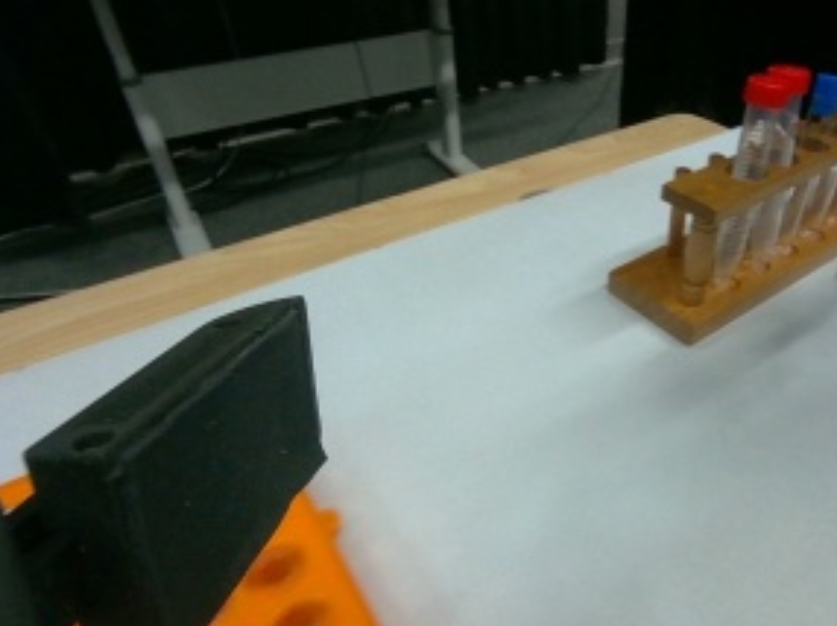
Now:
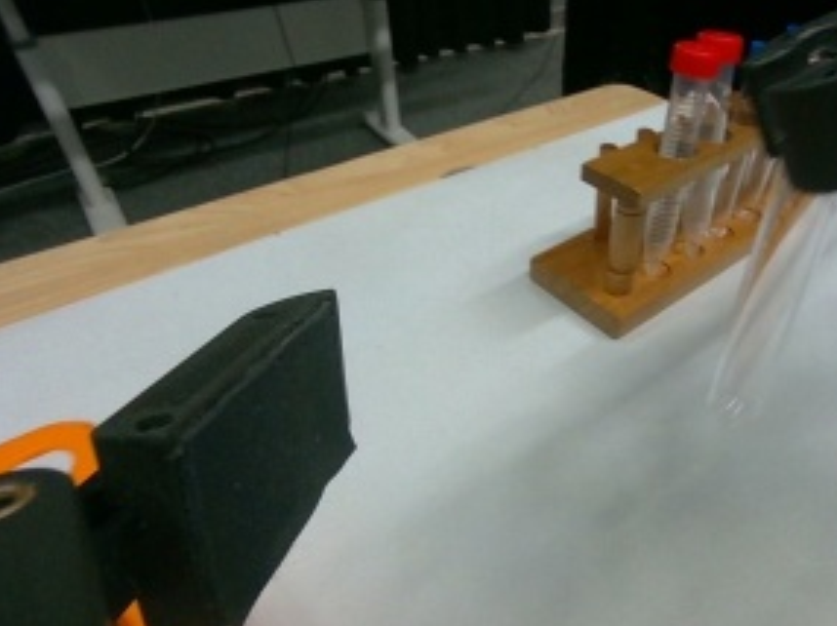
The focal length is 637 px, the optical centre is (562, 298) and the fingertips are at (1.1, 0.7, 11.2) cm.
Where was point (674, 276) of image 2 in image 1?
[742, 290]
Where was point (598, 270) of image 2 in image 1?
[673, 282]
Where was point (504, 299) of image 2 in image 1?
[583, 310]
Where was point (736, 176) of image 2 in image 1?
[800, 199]
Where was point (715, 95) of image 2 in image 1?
[783, 123]
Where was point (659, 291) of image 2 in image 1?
[730, 302]
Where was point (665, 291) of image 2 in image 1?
[735, 303]
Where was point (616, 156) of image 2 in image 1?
[691, 178]
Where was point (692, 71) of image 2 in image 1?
[763, 102]
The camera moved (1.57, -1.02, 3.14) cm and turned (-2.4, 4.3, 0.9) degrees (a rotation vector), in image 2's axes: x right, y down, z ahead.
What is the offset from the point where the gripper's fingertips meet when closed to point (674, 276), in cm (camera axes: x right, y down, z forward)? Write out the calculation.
Same point in image 1: (742, 290)
Lens distortion: small
Corrected for the turn = (742, 290) rotated by (2.4, -4.3, -0.9) degrees = (691, 261)
Disparity in x = 691 - 674 = 17 px
Pixels from centre = 691 - 562 = 129 px
Depth = (focal length * move right - pixels from centre * move ahead) / disparity = (637 * 1.57 - 129 * 3.14) / 17 = (1000.09 - 405.06) / 17 = 595.03 / 17 = 35.0 cm
Right of the camera = (x - centre x) * depth / focal length = (674 - 562) * 35.0 / 637 = 6.2 cm
Down from the camera = (y - centre y) * depth / focal length = (276 - 298) * 35.0 / 637 = -1.2 cm
From the fingertips = (right, down, depth) - fingertips = (6.2, -1.2, 35.0) - (1.1, 0.7, 11.2) = (5.1, -1.9, 23.8) cm
Would closing now pinch that exact spot? no
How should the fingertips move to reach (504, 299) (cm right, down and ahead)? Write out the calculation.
Same point in image 1: (583, 310)
Lens distortion: small
Corrected for the turn = (583, 310) rotated by (2.4, -4.3, -0.9) degrees = (535, 283)
Disparity in x = 535 - 504 = 31 px
Pixels from centre = 535 - 562 = -27 px
Depth = (focal length * move right - pixels from centre * move ahead) / disparity = (637 * 1.57 - (-27) * 3.14) / 31 = (1000.09 - (-84.78)) / 31 = 1084.87 / 31 = 35.0 cm
Right of the camera = (x - centre x) * depth / focal length = (504 - 562) * 35.0 / 637 = -3.2 cm
Down from the camera = (y - centre y) * depth / focal length = (299 - 298) * 35.0 / 637 = 0.1 cm
From the fingertips = (right, down, depth) - fingertips = (-3.2, 0.1, 35.0) - (1.1, 0.7, 11.2) = (-4.3, -0.6, 23.8) cm
Would closing now pinch that exact spot? no
